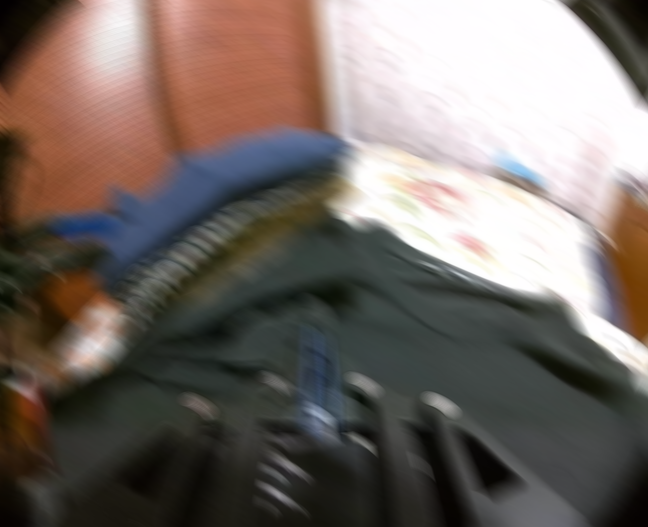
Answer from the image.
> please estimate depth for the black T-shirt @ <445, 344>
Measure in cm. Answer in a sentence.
In camera coordinates, the black T-shirt @ <445, 344> has a depth of 16.1 cm.
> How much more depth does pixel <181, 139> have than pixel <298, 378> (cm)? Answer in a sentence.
The camera's distance to pixel <181, 139> is greater than its distance to pixel <298, 378> by 55.3 cm.
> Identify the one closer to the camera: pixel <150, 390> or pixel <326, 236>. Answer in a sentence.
Comparing pixel <150, 390> and pixel <326, 236>, the smaller distance from the camera belongs to pixel <150, 390>.
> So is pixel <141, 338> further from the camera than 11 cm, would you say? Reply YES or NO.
YES
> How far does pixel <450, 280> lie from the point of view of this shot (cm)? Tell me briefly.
The picture puts pixel <450, 280> at a depth of 21.3 cm.
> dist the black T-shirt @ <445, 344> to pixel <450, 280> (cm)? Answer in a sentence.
A straight line from the black T-shirt @ <445, 344> to pixel <450, 280> would be 7.5 cm long.
